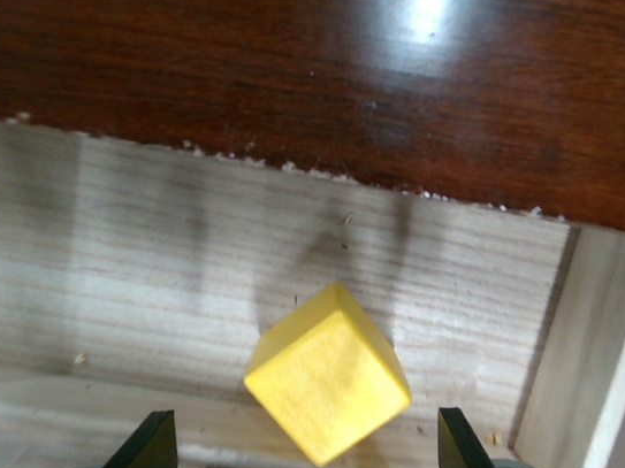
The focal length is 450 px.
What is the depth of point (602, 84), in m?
0.116
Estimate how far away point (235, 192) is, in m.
0.202
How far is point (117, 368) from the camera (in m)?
0.216
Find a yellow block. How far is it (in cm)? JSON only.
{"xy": [328, 371], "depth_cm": 16.9}
